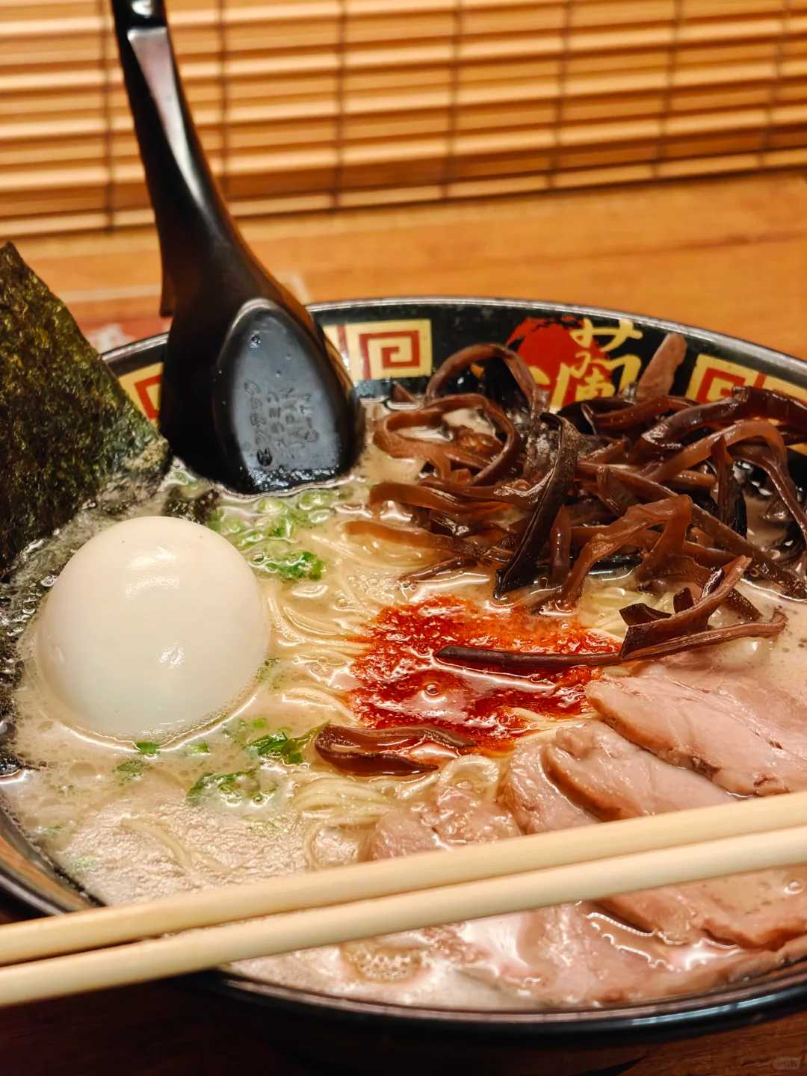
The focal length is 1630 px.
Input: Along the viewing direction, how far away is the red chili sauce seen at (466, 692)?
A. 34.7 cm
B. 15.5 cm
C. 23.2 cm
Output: A. 34.7 cm
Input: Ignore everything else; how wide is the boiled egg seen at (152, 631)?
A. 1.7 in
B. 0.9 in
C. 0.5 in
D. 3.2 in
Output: A. 1.7 in
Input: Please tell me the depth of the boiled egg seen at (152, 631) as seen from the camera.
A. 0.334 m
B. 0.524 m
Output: A. 0.334 m
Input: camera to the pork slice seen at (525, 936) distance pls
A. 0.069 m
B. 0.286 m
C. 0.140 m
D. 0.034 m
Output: B. 0.286 m
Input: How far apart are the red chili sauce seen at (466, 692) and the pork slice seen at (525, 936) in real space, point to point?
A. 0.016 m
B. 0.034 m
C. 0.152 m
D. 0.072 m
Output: D. 0.072 m
